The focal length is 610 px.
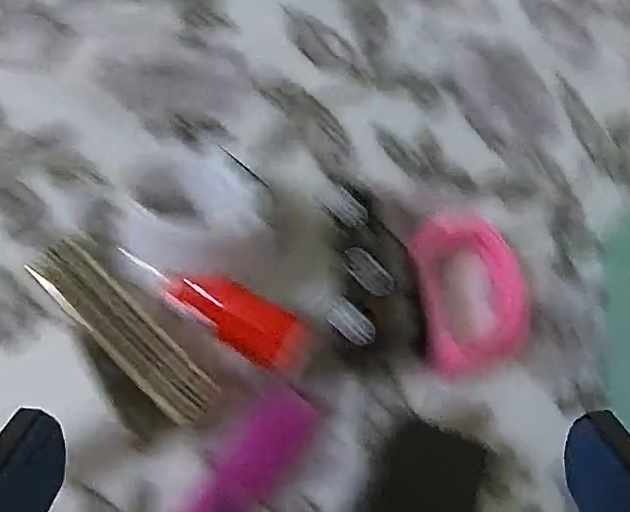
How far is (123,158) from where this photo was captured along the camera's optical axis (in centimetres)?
24.4

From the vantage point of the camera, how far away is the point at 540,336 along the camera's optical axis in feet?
0.794

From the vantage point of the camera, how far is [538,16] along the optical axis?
0.324 m

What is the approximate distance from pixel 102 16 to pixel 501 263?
0.225m

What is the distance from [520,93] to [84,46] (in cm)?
22.2

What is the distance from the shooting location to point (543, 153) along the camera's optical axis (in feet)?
0.922

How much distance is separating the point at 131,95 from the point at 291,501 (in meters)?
0.185

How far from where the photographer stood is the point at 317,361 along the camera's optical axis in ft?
0.734

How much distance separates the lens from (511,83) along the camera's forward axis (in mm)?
296

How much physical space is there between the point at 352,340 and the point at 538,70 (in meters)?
0.201

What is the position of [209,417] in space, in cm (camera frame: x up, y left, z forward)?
(-5.8, 3.8, 20.9)

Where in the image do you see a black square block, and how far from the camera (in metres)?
(422,498), 0.184 metres

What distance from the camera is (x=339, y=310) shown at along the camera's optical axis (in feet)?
0.660

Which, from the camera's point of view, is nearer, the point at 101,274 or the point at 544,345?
the point at 101,274

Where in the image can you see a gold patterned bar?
[127,346]

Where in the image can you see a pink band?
(469,297)

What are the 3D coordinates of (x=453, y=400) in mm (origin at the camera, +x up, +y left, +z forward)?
(-56, -54, 226)

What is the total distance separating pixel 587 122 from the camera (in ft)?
0.966

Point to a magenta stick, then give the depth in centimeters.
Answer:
(240,479), 19.4 centimeters

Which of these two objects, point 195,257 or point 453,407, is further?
point 453,407

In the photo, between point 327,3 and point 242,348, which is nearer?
point 242,348

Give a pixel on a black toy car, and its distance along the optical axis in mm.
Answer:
(368, 272), 207 mm
